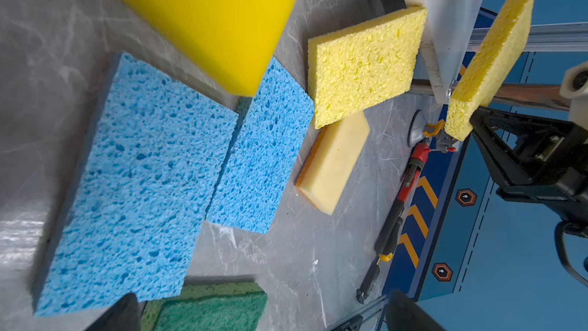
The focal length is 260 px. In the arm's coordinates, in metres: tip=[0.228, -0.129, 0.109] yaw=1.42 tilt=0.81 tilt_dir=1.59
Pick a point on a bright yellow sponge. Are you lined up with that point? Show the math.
Bright yellow sponge: at (503, 45)
Where the gripper would land if lowered straight down: (156, 218)
Error right in the image ≈ 0.290 m
Error up in the image ≈ 0.091 m
Image right, in the arm's axes = (cos(yaw), sin(yaw)) = (cos(1.42), sin(1.42)) = (0.150, 0.989)
Image up, in the arm's axes = (-sin(yaw), cos(yaw)) = (-0.989, 0.150)
Move = error right * image right + error up * image up = 0.290 * (0.150, 0.989) + 0.091 * (-0.989, 0.150) = (-0.046, 0.300) m
New position = tip + move = (0.228, -0.129) + (-0.046, 0.300) = (0.182, 0.171) m
Distance to move = sqrt((-0.046)^2 + 0.300^2) = 0.304 m
Lined up (within 0.02 m)? 0.304 >= 0.02, so no
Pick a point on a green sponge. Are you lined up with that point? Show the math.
Green sponge: at (197, 328)
Where the gripper would land if lowered straight down: (156, 218)
Error right in the image ≈ 0.016 m
Error up in the image ≈ -0.093 m
Image right, in the arm's axes = (cos(yaw), sin(yaw)) = (cos(1.42), sin(1.42)) = (0.150, 0.989)
Image up, in the arm's axes = (-sin(yaw), cos(yaw)) = (-0.989, 0.150)
Move = error right * image right + error up * image up = 0.016 * (0.150, 0.989) + (-0.093) * (-0.989, 0.150) = (0.094, 0.002) m
New position = tip + move = (0.228, -0.129) + (0.094, 0.002) = (0.322, -0.127) m
Distance to move = sqrt(0.094^2 + 0.002^2) = 0.094 m
Lined up (within 0.02 m)? 0.094 >= 0.02, so no
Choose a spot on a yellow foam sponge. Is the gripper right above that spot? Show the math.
Yellow foam sponge: at (362, 58)
Where the gripper would land if lowered straight down: (156, 218)
Error right in the image ≈ 0.186 m
Error up in the image ≈ 0.081 m
Image right, in the arm's axes = (cos(yaw), sin(yaw)) = (cos(1.42), sin(1.42)) = (0.150, 0.989)
Image up, in the arm's axes = (-sin(yaw), cos(yaw)) = (-0.989, 0.150)
Move = error right * image right + error up * image up = 0.186 * (0.150, 0.989) + 0.081 * (-0.989, 0.150) = (-0.052, 0.196) m
New position = tip + move = (0.228, -0.129) + (-0.052, 0.196) = (0.176, 0.067) m
Distance to move = sqrt((-0.052)^2 + 0.196^2) = 0.203 m
Lined up (within 0.02 m)? 0.203 >= 0.02, so no
